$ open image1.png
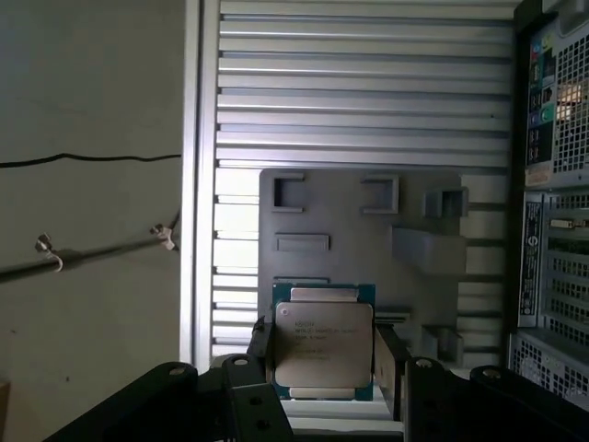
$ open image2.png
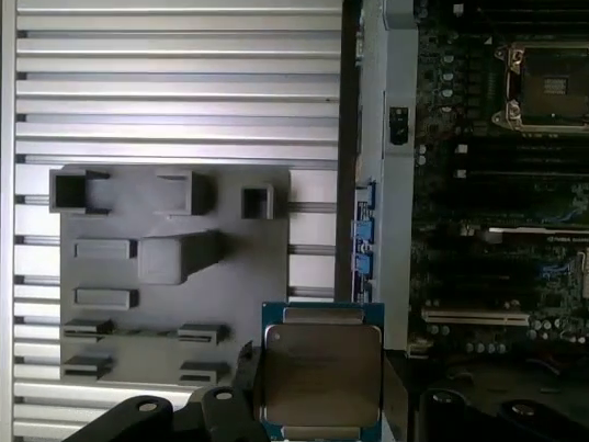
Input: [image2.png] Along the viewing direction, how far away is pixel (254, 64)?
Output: about 40 cm
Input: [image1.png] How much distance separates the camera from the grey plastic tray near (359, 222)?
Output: about 39 cm
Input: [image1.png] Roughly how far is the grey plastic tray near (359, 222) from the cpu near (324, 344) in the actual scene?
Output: about 25 cm
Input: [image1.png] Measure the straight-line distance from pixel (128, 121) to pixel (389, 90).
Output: about 110 cm
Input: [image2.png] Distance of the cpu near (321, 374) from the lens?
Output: about 16 cm
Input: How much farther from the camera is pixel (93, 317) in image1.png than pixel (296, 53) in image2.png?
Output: 86 cm
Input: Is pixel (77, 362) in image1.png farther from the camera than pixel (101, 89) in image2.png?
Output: yes
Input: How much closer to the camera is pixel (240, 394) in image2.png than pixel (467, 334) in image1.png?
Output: 29 cm
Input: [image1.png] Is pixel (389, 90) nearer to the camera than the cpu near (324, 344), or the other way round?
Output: the cpu near (324, 344)
